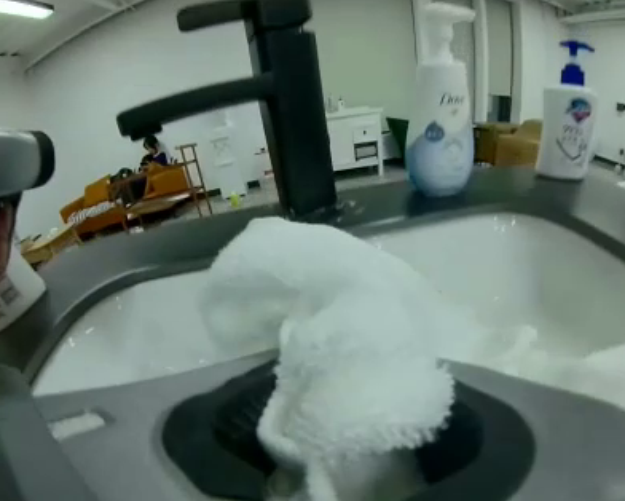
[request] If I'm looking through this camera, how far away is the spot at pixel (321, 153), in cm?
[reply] 18.7 cm
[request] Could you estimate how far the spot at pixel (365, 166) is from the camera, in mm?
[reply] 2959 mm
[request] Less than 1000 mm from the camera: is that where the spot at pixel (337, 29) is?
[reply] No
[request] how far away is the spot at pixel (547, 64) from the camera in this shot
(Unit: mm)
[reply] 2194 mm
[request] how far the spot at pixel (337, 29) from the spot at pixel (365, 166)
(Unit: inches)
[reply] 71.1 in
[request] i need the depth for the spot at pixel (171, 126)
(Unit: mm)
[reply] 2687 mm
